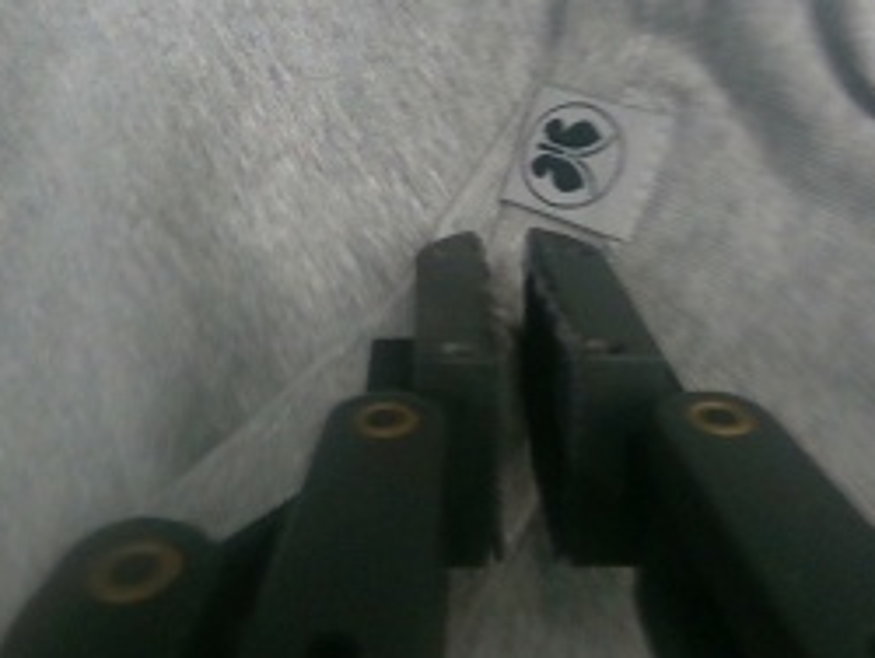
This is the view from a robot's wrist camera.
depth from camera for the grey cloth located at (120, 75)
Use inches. Roughly 5.4in from the viewpoint.
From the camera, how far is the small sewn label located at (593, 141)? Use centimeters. Its depth is about 12.3cm.
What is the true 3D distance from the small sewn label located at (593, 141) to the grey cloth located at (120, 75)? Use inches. Roughly 3.3in in a straight line.
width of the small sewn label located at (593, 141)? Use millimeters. 21mm, roughly.
